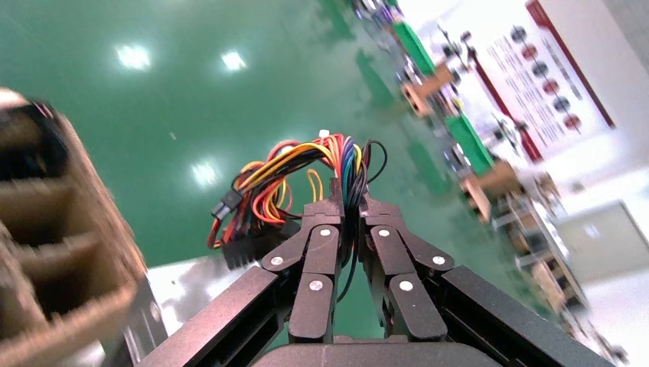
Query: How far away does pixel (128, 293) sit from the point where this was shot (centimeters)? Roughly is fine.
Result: 40
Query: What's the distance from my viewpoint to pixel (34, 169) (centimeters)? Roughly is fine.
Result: 42
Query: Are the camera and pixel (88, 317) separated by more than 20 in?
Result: no
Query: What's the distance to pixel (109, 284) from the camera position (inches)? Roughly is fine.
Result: 17
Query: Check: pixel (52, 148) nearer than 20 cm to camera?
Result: no
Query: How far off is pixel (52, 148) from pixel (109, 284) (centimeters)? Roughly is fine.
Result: 19
